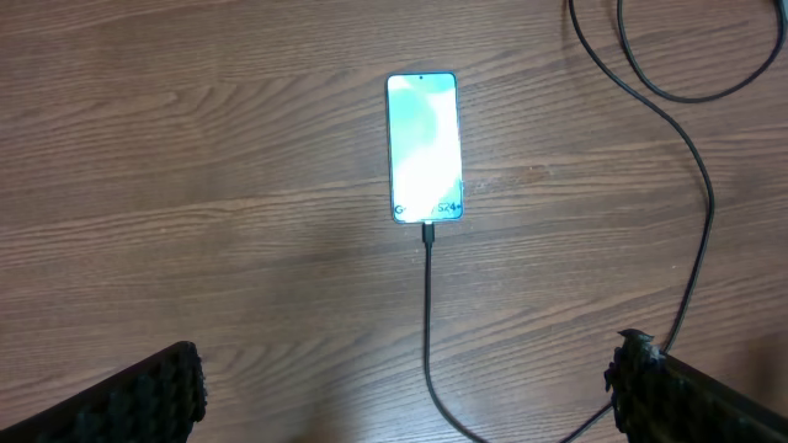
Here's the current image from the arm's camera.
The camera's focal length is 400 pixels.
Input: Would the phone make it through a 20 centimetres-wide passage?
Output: Yes
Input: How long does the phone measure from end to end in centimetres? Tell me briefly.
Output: About 15.8 centimetres.
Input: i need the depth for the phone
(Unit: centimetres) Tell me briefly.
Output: It's 42.5 centimetres away.
